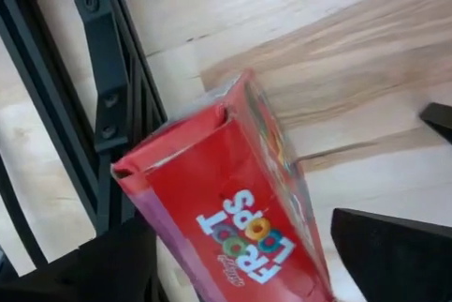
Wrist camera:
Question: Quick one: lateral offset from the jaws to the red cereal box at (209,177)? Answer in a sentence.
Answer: The left-right offset of the red cereal box at (209,177) with respect to the end effector is 1.2 centimetres left.

